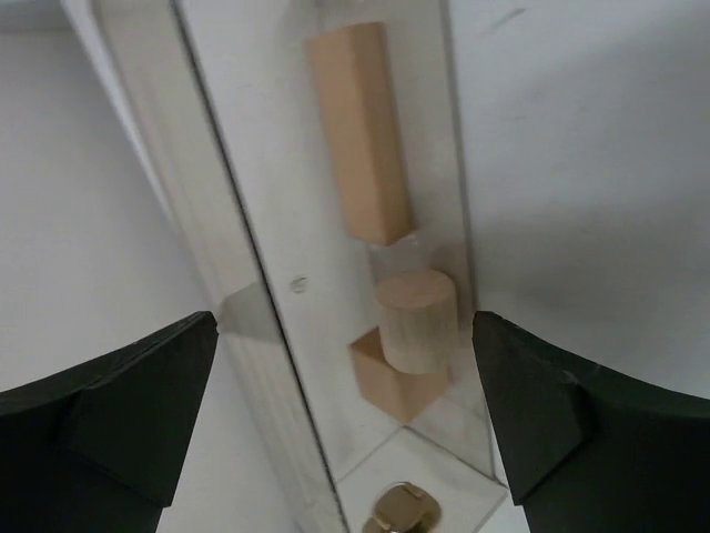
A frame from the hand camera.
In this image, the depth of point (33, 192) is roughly 45 centimetres.
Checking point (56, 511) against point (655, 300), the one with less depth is point (56, 511).
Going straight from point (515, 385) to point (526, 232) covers 5 centimetres.
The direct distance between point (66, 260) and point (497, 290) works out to 47 centimetres.
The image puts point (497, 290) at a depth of 15 centimetres.
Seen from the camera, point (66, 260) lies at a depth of 46 centimetres.
